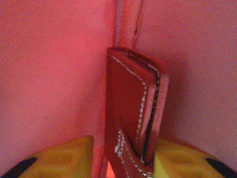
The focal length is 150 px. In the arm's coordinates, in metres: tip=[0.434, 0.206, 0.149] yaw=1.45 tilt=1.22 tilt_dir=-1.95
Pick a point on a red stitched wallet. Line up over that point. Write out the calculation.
Red stitched wallet: at (129, 111)
Spot straight below the gripper: (120, 142)
Error right in the picture ≈ 0.016 m
Error up in the picture ≈ 0.028 m
Picture right, in the arm's axes = (cos(yaw), sin(yaw)) = (cos(1.45), sin(1.45)) = (0.121, 0.993)
Picture up, in the arm's axes = (-sin(yaw), cos(yaw)) = (-0.993, 0.121)
Move = error right × picture right + error up × picture up = 0.016 × (0.121, 0.993) + 0.028 × (-0.993, 0.121) = (-0.026, 0.019) m
Goal = tip + move = (0.434, 0.206) + (-0.026, 0.019) = (0.408, 0.225) m
Distance to move = √((-0.026)² + 0.019²) = 0.032 m
Lined up to begin with (within 0.02 m)? 0.032 ≥ 0.02, so no
